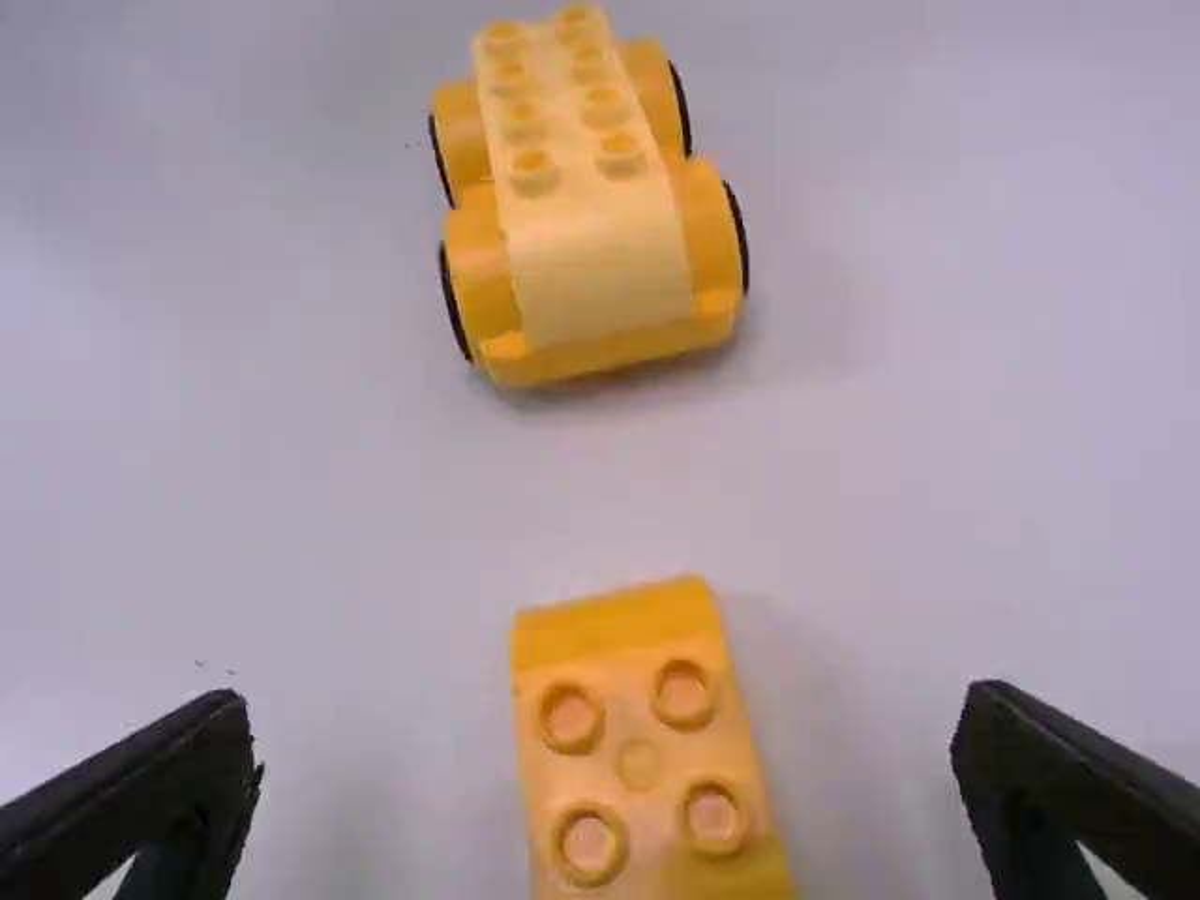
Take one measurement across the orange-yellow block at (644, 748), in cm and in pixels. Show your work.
Actual size ≈ 3.1 cm
Opposite edges: (519, 763), (750, 736)
Apparent size = √((750 - 519)² + (763 - 736)²) = 233 px
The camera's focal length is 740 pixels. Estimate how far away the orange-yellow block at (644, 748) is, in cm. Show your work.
Depth = focal length · actual size / apparent size = 740 · 3.1 / 233 = 9.8 cm
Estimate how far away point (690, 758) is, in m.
0.095
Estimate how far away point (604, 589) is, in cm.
13.5
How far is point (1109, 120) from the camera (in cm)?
18.7
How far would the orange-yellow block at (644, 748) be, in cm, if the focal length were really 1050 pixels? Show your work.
Depth = focal length · actual size / apparent size = 1050 · 3.1 / 233 = 14.0 cm
